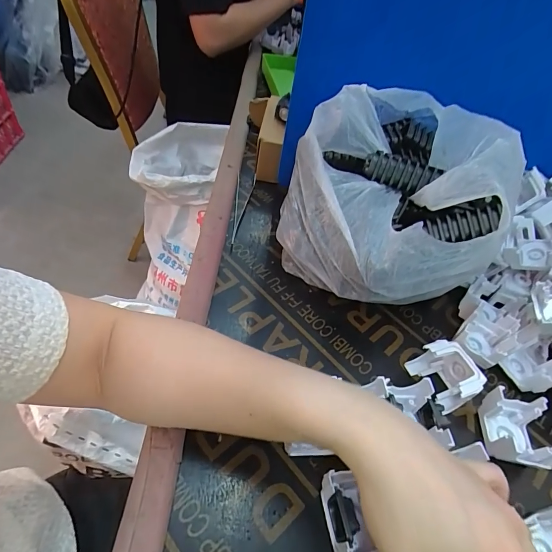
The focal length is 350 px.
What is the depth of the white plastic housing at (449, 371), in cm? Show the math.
Edge pixels: (424, 346), (469, 400)
Real span ~ 6.8 cm
Span in pixels = sqrt((469 - 424)**2 + (400 - 346)**2) = 70 px
Depth = focal length * real span / span in pixels = 350 * 6.8 / 70 = 34.0 cm
